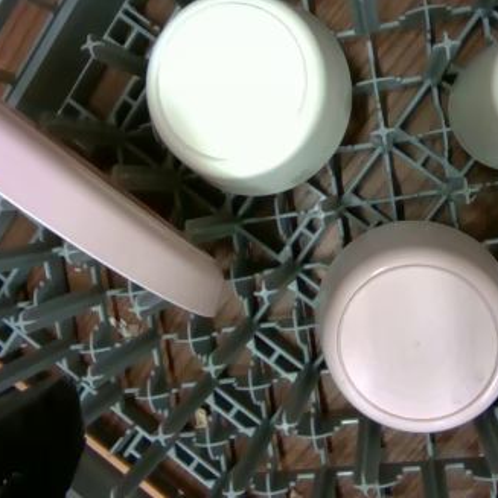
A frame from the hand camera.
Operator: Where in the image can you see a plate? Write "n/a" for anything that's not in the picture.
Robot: (46, 163)
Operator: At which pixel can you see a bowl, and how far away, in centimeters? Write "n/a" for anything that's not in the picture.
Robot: (247, 73), 26 centimetres
